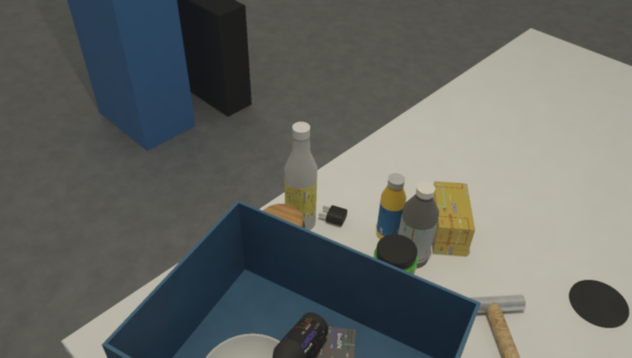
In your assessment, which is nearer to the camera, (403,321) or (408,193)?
(403,321)

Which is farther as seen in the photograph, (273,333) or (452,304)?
(273,333)

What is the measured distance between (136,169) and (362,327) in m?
1.509

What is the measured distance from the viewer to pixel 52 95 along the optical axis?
254.8 centimetres

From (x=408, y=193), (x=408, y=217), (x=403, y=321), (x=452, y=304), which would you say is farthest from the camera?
(x=408, y=193)

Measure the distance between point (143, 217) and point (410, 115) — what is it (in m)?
1.091

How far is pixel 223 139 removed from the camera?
2.340 metres

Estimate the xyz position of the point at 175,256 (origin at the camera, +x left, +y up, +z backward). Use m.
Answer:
(0.468, -0.257, -1.873)

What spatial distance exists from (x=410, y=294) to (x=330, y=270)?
0.436 ft

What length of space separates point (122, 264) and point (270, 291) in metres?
1.033

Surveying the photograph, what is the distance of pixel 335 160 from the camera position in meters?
1.245

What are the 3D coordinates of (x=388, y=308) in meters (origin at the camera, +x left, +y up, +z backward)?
(-0.112, -0.200, -0.869)

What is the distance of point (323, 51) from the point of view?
2.900 meters

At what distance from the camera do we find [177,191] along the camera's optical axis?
6.906 ft

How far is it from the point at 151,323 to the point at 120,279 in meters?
1.093

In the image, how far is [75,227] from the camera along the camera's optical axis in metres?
1.957

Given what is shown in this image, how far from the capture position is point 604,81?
4.973 ft

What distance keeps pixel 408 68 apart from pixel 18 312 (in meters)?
1.986

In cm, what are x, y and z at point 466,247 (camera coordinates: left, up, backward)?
(-27.7, -12.7, -103.1)

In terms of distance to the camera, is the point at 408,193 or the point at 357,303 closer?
the point at 357,303

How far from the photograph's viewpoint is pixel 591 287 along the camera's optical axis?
99.7 centimetres

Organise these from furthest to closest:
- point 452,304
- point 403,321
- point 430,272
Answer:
1. point 430,272
2. point 403,321
3. point 452,304

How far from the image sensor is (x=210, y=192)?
2103 millimetres
